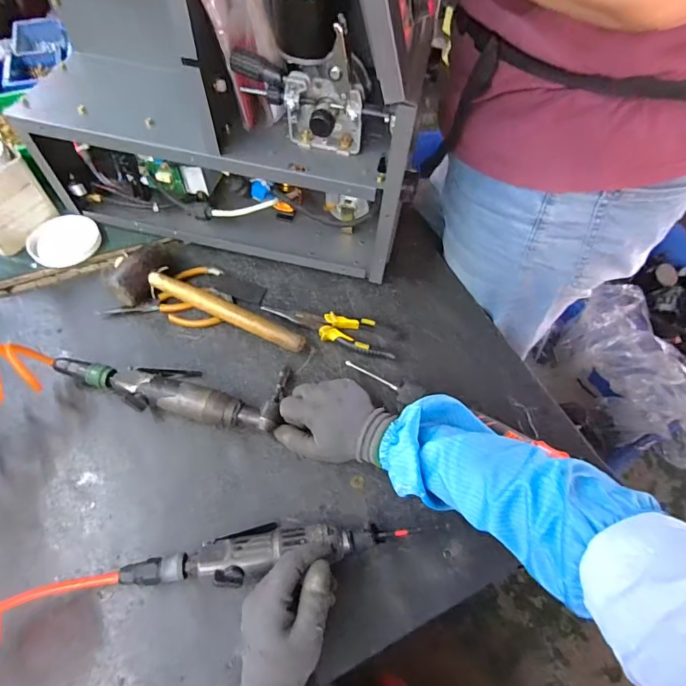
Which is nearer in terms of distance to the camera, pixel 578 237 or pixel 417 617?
pixel 417 617

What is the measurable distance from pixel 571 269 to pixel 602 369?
0.732 m

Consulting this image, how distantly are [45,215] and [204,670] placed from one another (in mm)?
661

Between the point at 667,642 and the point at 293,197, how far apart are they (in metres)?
0.622

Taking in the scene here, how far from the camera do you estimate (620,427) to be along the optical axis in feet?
3.674

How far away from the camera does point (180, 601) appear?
1.366 feet

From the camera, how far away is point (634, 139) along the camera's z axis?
39.4cm

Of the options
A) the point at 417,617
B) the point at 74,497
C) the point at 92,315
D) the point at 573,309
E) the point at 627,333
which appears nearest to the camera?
the point at 417,617

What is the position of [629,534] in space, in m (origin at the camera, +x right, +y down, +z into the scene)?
(0.192, 0.128, 0.275)

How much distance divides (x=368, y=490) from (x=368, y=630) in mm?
136

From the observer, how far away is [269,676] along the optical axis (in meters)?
0.350

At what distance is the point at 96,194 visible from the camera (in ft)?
2.152

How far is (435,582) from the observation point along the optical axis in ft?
1.434

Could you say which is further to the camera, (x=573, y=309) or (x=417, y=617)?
(x=573, y=309)

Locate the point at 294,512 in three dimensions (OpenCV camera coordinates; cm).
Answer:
(-5.6, 19.8, 48.1)

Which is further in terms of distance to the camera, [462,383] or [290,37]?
[462,383]

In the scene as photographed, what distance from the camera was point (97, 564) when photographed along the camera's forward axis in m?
0.438

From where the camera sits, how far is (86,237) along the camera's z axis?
0.644 metres

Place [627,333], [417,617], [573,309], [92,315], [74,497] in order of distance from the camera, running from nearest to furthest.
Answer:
[417,617] < [74,497] < [92,315] < [627,333] < [573,309]

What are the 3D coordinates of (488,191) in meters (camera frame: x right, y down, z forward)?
(0.176, -0.184, 0.500)

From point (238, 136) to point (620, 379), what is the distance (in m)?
1.073

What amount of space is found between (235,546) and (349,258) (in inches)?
17.10

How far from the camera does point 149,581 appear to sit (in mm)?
407
